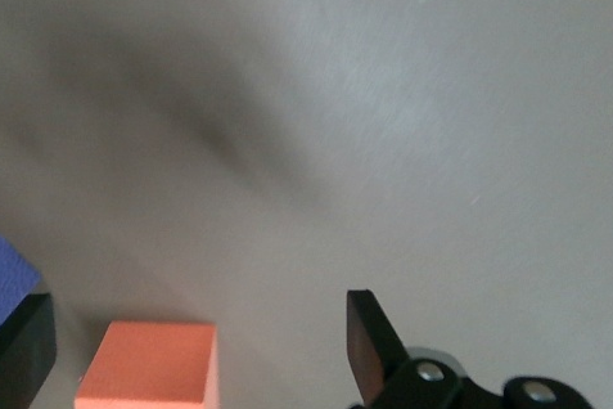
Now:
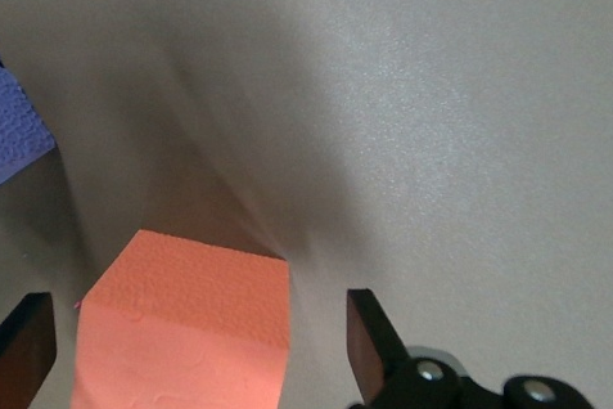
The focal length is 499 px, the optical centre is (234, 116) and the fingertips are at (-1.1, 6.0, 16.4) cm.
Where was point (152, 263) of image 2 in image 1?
[119, 351]
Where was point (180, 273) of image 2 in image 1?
[138, 356]
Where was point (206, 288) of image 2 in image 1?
[155, 365]
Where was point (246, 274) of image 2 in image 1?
[183, 345]
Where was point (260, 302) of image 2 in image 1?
[190, 366]
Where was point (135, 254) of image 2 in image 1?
[108, 346]
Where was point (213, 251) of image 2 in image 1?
[162, 328]
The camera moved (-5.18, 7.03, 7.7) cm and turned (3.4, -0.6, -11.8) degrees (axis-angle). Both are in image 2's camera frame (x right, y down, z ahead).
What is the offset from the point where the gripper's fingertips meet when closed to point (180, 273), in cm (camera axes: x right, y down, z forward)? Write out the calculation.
Same point in image 1: (138, 356)
Lens distortion: small
With the camera's turn undone = (138, 356) rotated by (-3.4, 0.6, 11.8) degrees = (89, 367)
Parallax in y = 367 - 273 = 94 px
Pixels from centre = 367 - 116 = 251 px
Depth = (focal length × move down - pixels from centre × move ahead) / parallax = (499 × 7.03 - 251 × 7.7) / 94 = (3507.97 - 1932.7) / 94 = 1575.27 / 94 = 16.8 cm
Right of the camera = (x - centre x) × depth / focal length = (180 - 234) × 16.8 / 499 = -1.8 cm
Down from the camera = (y - centre y) × depth / focal length = (273 - 116) × 16.8 / 499 = 5.3 cm
From the fingertips = (right, down, depth) - fingertips = (-1.8, 5.3, 16.8) - (-1.1, 6.0, 16.4) = (-0.7, -0.7, 0.4) cm
If I closed now, would that point be between the fingertips? maybe
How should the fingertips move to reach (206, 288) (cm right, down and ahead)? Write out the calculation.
Same point in image 1: (155, 365)
Lens distortion: small
With the camera's turn undone = (155, 365) rotated by (-3.4, 0.6, 11.8) degrees = (104, 381)
Parallax in x = 104 - 206 = -102 px
Pixels from centre = 104 - 234 = -130 px
Depth = (focal length × move right - pixels from centre × move ahead) / parallax = (499 × (-5.18) - (-130) × 7.7) / (-102) = (-2584.82 - (-1001)) / (-102) = -1583.82 / (-102) = 15.5 cm
Right of the camera = (x - centre x) × depth / focal length = (206 - 234) × 15.5 / 499 = -0.9 cm
Down from the camera = (y - centre y) × depth / focal length = (288 - 116) × 15.5 / 499 = 5.3 cm
From the fingertips = (right, down, depth) - fingertips = (-0.9, 5.3, 15.5) - (-1.1, 6.0, 16.4) = (0.2, -0.7, -0.9) cm
If I closed now, would that point be between the fingertips? yes
